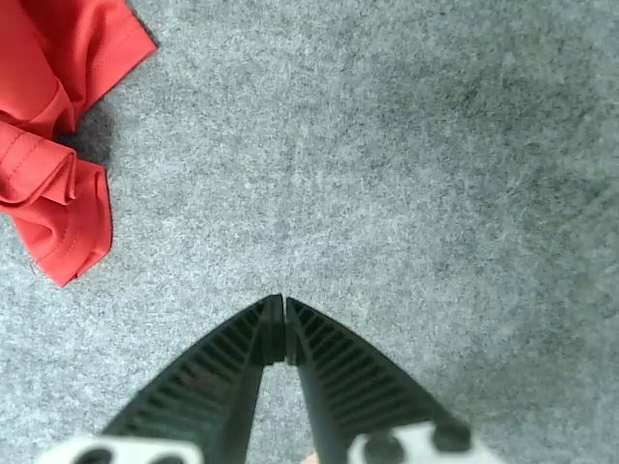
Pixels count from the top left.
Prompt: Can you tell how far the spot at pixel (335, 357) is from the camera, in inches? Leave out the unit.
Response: 4.0

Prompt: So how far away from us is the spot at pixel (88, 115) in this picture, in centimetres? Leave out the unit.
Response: 21.5

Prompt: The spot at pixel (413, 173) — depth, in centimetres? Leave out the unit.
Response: 21.8

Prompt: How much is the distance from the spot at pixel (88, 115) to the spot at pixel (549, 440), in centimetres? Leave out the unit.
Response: 31.0

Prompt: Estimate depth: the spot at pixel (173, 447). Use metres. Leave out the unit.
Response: 0.074

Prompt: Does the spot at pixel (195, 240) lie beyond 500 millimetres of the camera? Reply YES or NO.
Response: NO.

